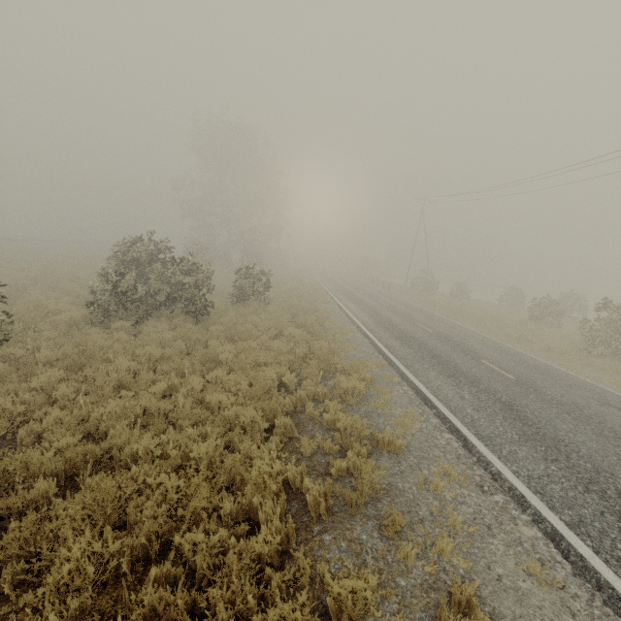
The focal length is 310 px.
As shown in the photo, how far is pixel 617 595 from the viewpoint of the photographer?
144 inches

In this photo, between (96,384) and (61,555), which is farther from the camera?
(96,384)

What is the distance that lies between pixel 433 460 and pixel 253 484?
11.4ft

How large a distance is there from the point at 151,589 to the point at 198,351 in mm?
6696

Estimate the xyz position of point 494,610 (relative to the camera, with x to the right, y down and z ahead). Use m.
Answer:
(2.04, 3.34, 3.45)

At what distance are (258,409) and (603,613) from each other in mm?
5602

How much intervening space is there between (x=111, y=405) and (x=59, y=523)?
2.35 meters

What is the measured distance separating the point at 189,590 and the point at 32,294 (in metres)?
16.5

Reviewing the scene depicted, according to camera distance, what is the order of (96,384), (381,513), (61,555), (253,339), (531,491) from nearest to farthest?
(61,555) < (381,513) < (531,491) < (96,384) < (253,339)

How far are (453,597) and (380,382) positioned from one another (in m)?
6.19

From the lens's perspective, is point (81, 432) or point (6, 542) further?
point (81, 432)

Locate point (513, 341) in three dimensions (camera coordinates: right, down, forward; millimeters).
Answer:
(11140, 1675, 17016)

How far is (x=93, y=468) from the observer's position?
190 inches

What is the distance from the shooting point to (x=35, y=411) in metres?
5.73

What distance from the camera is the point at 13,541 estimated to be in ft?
11.2

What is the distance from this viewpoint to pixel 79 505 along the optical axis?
4.04 meters

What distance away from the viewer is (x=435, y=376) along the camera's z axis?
32.2 feet

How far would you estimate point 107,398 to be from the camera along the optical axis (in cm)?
668

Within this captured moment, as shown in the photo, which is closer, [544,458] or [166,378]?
[544,458]

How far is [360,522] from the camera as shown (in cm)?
439

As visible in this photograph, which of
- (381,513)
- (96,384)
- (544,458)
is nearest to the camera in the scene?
(381,513)

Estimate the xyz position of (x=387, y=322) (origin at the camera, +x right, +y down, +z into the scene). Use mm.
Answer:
(4266, 671, 17172)
